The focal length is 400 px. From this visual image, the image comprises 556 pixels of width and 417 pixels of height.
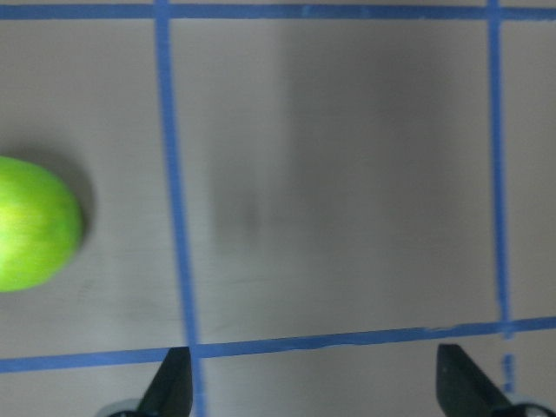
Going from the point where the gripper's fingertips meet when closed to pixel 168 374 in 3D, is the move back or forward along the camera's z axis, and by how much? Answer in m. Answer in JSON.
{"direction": "back", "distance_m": 0.035}

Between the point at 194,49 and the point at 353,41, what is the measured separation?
0.365ft

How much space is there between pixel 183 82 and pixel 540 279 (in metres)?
0.306

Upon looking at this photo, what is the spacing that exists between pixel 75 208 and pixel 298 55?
18.3cm

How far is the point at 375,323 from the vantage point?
302 millimetres

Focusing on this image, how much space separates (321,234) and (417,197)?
0.076 metres

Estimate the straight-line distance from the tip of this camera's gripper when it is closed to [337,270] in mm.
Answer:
140

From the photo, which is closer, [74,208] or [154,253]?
[74,208]

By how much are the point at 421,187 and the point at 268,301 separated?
0.461 feet

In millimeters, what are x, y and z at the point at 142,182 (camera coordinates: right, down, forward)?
(-95, -19, 278)

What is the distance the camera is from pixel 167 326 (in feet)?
0.940

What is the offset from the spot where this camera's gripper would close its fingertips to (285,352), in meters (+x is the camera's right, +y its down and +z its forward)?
(-0.009, 0.047, 0.137)

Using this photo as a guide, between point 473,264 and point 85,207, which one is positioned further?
point 473,264

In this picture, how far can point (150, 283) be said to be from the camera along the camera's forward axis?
0.283m

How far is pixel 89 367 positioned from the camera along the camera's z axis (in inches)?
11.15

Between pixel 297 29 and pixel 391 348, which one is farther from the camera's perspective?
pixel 391 348

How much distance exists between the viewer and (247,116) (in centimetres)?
28.2

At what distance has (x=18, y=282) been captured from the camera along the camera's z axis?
234 millimetres

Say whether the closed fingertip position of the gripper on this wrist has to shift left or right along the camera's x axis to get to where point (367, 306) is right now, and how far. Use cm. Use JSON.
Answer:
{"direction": "right", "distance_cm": 5.3}

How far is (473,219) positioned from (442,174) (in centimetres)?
4.3

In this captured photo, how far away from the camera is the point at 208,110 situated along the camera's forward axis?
279 mm

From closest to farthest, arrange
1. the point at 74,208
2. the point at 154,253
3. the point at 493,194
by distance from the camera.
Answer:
the point at 74,208
the point at 154,253
the point at 493,194

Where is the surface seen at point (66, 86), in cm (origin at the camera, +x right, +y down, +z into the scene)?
(-14.3, -8.3, 26.8)

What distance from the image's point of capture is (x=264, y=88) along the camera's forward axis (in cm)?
28.2

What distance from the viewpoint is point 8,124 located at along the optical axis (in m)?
0.266

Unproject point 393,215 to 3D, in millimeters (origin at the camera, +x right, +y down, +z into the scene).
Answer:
(83, 4, 298)

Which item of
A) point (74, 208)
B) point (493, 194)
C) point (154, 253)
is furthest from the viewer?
point (493, 194)
